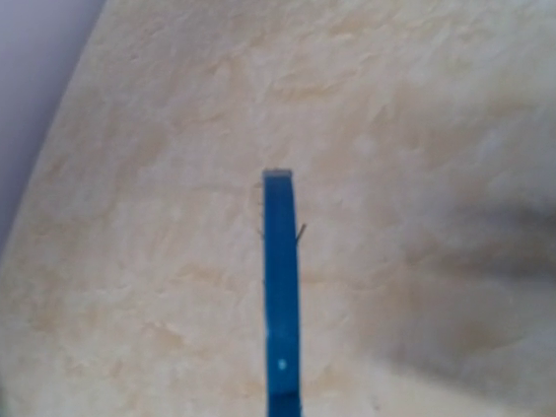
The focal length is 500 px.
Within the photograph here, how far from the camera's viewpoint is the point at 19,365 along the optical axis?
0.51m

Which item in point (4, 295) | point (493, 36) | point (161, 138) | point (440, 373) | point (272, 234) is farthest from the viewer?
point (4, 295)

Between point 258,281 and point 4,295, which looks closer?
point 258,281

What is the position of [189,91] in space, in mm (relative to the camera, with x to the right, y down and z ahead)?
(-81, -108, 451)

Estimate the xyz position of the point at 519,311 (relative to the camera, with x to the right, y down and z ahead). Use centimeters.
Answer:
(10.4, 4.4, 20.2)

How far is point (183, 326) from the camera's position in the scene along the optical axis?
345 millimetres

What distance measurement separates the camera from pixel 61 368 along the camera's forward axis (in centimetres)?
44.4

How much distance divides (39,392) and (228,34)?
0.39 meters

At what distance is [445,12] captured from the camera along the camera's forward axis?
0.938 ft

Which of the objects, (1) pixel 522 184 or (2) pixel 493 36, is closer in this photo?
(1) pixel 522 184

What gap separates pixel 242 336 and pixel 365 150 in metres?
0.14

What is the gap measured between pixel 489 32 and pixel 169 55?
34.6 cm

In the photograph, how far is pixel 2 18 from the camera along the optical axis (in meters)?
0.66

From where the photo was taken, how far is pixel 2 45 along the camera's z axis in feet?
2.19

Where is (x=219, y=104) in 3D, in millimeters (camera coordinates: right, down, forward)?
(-49, -87, 410)

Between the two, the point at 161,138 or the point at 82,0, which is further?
the point at 82,0

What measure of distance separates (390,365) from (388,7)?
0.746ft

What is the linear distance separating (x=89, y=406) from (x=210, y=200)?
8.06 inches

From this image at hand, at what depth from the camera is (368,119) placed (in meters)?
0.30

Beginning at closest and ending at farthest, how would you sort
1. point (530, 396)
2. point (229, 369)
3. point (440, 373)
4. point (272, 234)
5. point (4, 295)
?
point (272, 234), point (530, 396), point (440, 373), point (229, 369), point (4, 295)

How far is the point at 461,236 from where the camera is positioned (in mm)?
233

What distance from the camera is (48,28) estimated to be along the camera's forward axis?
715 millimetres

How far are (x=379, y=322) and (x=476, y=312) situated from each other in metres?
0.05
